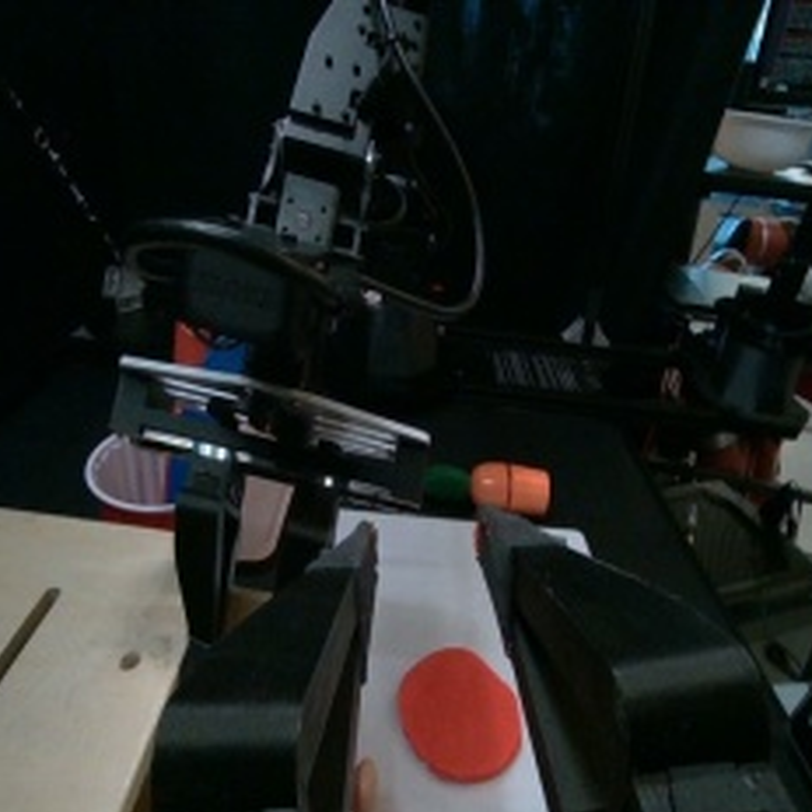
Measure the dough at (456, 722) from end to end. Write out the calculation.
Physical size ≈ 7.6 cm
Opposite edges: (420, 759), (501, 677)
Size in the image = √((501 − 420)² + (759 − 677)²) = 115 px
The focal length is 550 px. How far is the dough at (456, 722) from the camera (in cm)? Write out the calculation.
Depth = focal length × physical size / size in the image = 550 × 7.6 / 115 = 36.3 cm
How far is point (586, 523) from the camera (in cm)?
55.5
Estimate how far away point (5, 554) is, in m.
0.278
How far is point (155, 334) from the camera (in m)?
0.770
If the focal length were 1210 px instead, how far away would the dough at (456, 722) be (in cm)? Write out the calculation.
Depth = focal length × physical size / size in the image = 1210 × 7.6 / 115 = 80.0 cm
